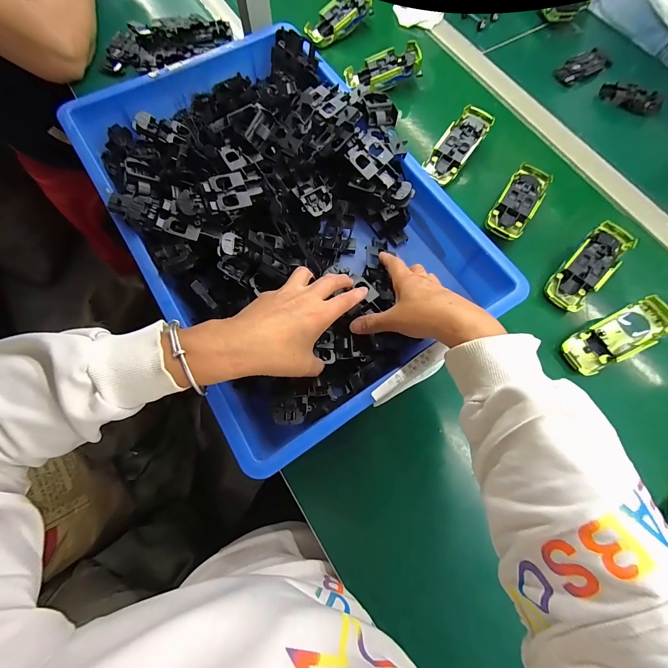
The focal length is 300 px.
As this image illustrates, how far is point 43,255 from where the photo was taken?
1.146 m

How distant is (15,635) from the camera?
0.501ft

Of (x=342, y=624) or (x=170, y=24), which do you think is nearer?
(x=342, y=624)

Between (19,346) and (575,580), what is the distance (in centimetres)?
38.5

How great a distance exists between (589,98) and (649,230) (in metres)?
0.278

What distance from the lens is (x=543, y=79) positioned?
567 mm

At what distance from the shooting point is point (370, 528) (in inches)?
14.12

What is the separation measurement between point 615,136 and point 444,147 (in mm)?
361

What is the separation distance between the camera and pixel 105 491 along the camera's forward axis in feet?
2.440

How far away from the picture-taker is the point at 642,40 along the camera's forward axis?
0.604 metres

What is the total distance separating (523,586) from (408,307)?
220mm

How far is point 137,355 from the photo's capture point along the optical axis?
0.219 meters

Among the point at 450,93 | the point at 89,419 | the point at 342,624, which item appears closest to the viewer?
the point at 89,419

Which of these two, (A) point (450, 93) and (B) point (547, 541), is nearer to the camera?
(B) point (547, 541)

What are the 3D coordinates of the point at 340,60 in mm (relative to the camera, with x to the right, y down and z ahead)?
(13, -548, 597)

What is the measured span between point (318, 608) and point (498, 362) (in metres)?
0.233

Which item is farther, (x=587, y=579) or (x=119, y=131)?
(x=119, y=131)

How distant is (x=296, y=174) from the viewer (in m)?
0.391

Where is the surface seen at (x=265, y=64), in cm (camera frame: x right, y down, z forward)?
(-11.3, -44.7, 49.3)

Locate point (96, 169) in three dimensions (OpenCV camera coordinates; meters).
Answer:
(-0.305, -0.211, 0.382)

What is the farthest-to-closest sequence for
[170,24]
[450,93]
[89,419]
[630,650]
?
[450,93], [170,24], [89,419], [630,650]

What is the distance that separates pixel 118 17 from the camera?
618 millimetres

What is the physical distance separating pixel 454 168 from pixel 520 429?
44.0 centimetres
